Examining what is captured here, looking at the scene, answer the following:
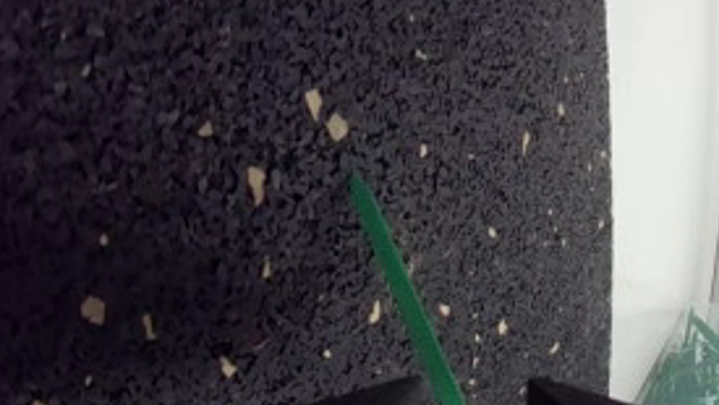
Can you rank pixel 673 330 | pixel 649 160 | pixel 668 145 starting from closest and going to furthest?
pixel 649 160
pixel 668 145
pixel 673 330

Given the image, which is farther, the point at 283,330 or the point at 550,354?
the point at 550,354

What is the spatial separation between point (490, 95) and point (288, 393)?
0.098 meters

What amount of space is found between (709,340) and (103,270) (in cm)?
51.0

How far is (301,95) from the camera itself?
0.117 meters

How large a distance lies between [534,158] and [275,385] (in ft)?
0.376

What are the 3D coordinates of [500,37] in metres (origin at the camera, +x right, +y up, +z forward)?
(0.039, 0.048, 0.163)

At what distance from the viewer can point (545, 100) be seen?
189 millimetres

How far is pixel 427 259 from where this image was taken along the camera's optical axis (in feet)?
0.521

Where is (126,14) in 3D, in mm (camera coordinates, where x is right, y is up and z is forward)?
(-38, 30, 87)

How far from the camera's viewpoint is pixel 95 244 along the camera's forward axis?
0.091 metres

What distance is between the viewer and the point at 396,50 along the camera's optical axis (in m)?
0.134

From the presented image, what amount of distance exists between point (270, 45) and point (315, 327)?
62 mm

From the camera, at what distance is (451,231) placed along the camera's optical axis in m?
0.164

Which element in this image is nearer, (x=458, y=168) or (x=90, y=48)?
(x=90, y=48)

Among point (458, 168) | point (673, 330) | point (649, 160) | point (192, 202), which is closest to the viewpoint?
point (192, 202)

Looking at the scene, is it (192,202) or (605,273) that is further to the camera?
(605,273)

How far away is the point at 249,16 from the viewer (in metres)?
0.104

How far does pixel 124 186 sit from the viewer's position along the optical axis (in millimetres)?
94

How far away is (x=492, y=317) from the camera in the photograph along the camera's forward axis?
0.192 meters

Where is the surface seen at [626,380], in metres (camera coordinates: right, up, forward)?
(0.189, -0.129, 0.384)

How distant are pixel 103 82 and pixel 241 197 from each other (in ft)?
0.118

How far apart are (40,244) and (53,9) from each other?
0.035 meters
